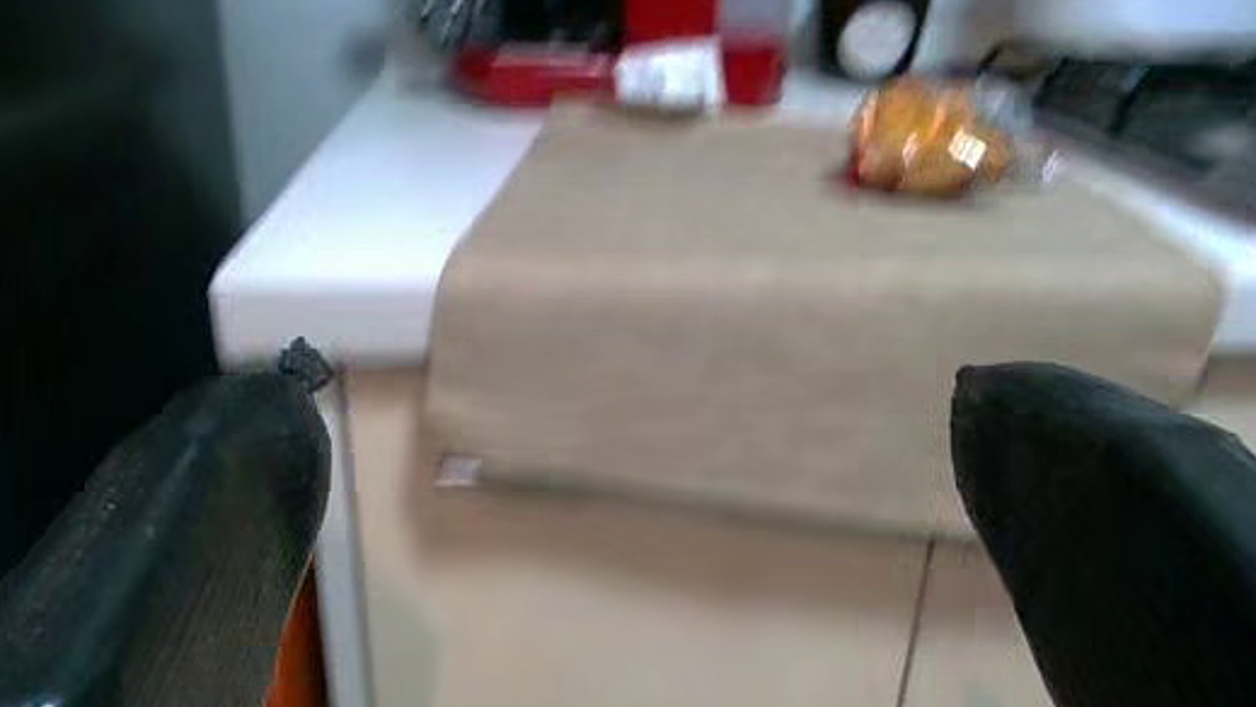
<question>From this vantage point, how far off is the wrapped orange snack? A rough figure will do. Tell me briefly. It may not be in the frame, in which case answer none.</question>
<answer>About 19in.</answer>
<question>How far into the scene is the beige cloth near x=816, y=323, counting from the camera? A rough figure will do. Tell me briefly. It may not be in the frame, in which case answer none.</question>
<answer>It's about 16in away.</answer>
